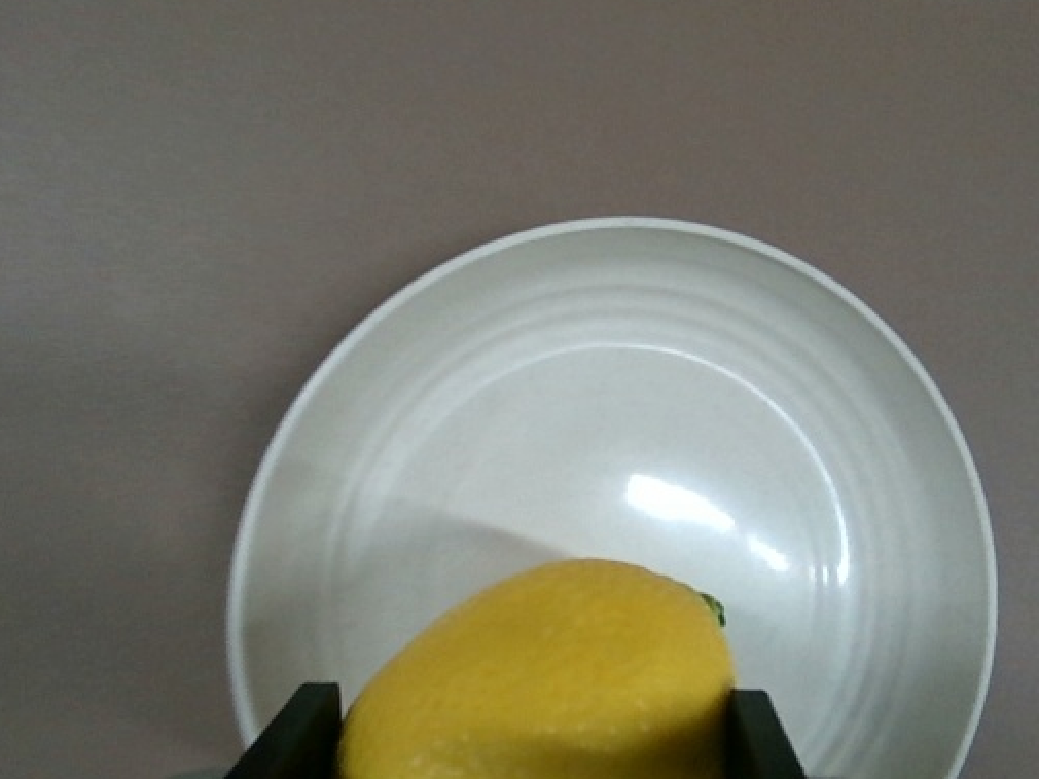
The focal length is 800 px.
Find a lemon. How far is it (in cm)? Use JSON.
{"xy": [529, 763], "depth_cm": 12.4}
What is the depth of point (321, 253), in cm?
21.2
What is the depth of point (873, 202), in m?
0.241
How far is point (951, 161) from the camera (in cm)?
24.6
